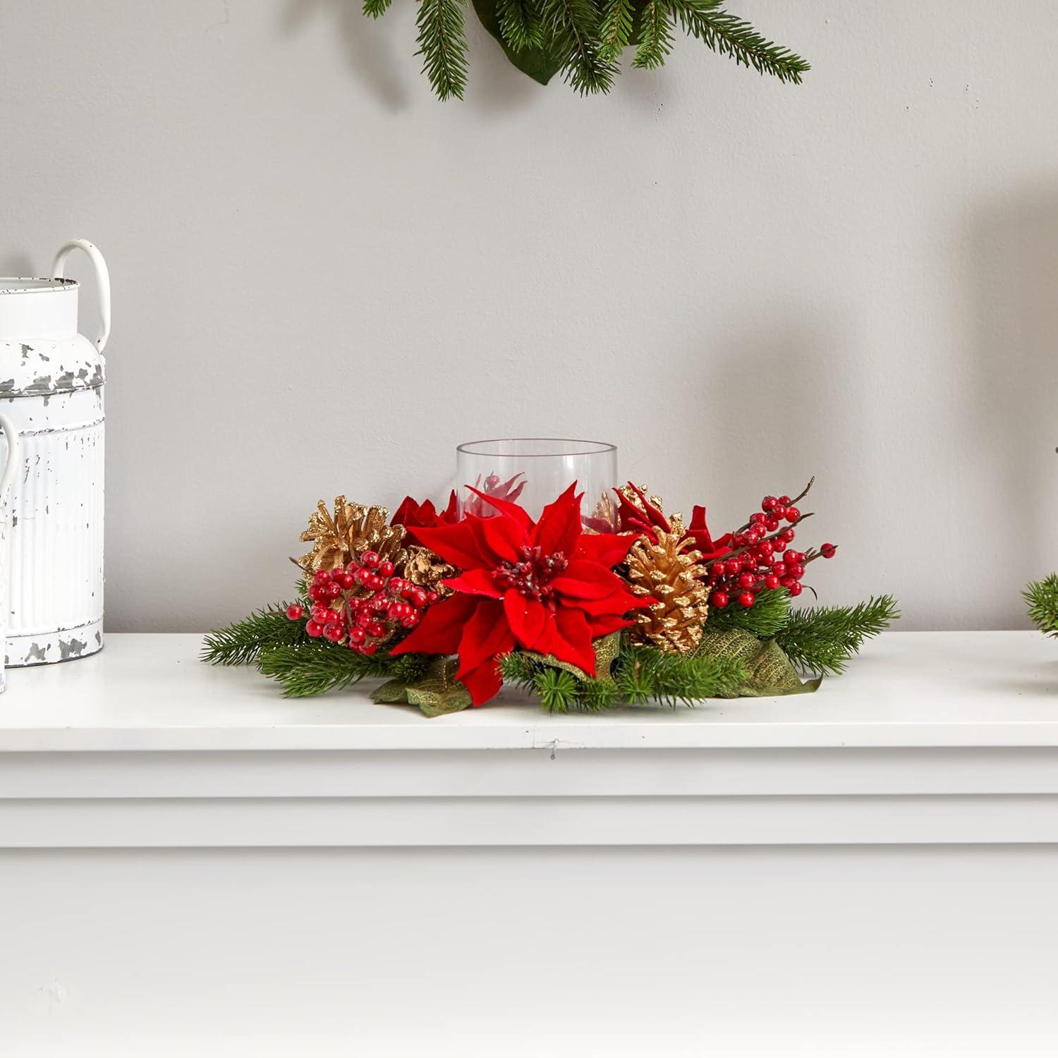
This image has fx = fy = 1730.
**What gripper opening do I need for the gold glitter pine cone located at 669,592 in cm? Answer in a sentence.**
The gold glitter pine cone located at 669,592 measures 4.8 cm across.

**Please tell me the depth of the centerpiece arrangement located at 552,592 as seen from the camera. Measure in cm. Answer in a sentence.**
The depth of the centerpiece arrangement located at 552,592 is 113.4 cm.

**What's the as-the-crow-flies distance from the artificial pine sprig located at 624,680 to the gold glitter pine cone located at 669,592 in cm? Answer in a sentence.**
The gold glitter pine cone located at 669,592 lies at a distance from the artificial pine sprig located at 624,680 of about 7.0 cm.

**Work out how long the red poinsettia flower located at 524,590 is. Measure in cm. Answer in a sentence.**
The actual length of the red poinsettia flower located at 524,590 is close to 17.4 cm.

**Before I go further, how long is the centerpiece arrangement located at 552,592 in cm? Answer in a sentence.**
Taking its longest dimension, the centerpiece arrangement located at 552,592 measures about 45.7 cm.

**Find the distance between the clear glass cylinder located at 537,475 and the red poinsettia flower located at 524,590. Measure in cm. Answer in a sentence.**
The distance from the clear glass cylinder located at 537,475 to the red poinsettia flower located at 524,590 is 10.7 cm.

